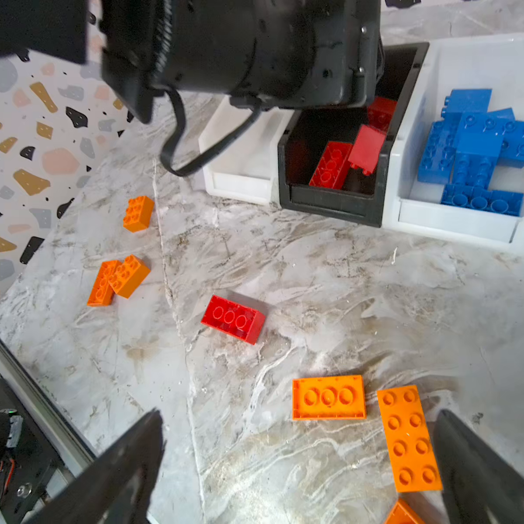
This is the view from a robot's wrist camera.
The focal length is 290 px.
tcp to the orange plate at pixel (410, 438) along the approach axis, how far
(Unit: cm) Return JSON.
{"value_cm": 7.6}
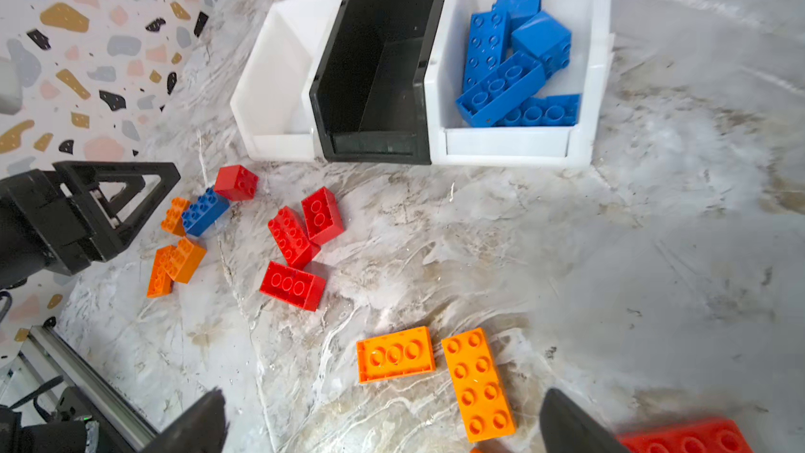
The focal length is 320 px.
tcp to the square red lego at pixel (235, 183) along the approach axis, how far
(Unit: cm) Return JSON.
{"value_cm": 31.9}
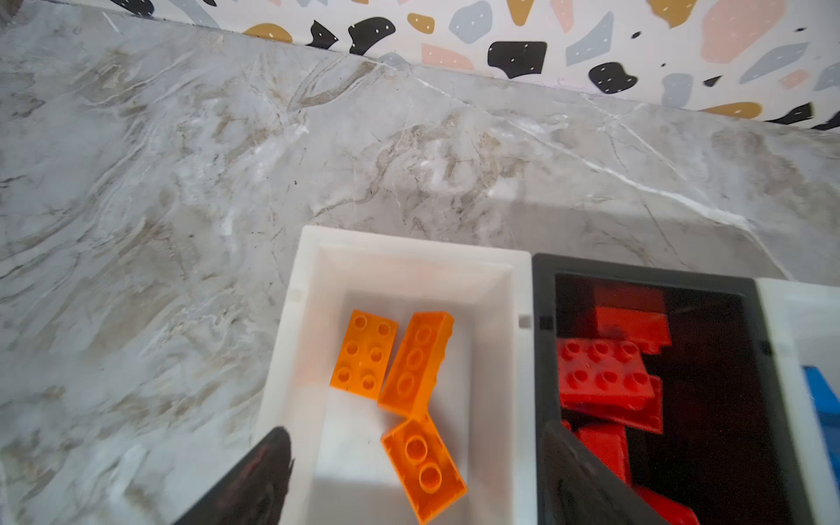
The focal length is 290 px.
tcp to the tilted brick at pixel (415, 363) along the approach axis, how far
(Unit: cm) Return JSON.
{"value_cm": 7.9}
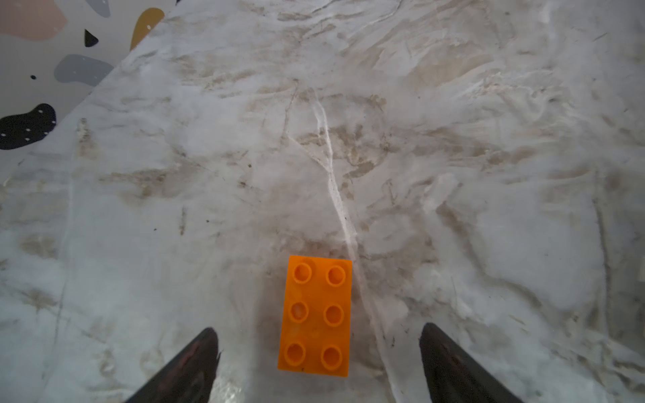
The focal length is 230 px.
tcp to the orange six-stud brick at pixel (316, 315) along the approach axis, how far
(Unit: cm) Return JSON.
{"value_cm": 1.4}
